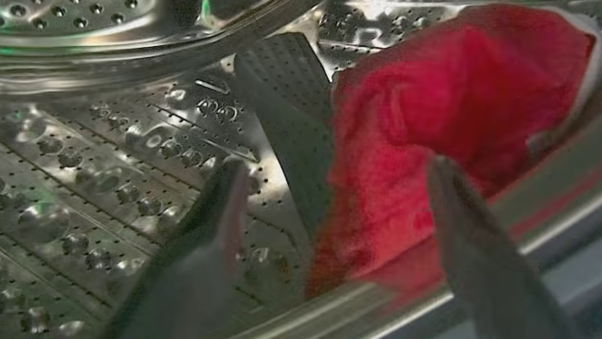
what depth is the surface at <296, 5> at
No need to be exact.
~40 centimeters
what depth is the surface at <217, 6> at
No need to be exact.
~40 centimeters
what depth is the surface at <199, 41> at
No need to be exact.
~39 centimeters
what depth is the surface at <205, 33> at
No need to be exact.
~39 centimeters
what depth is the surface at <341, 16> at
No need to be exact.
~38 centimeters
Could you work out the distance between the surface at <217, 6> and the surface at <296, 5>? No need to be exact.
~7 centimeters
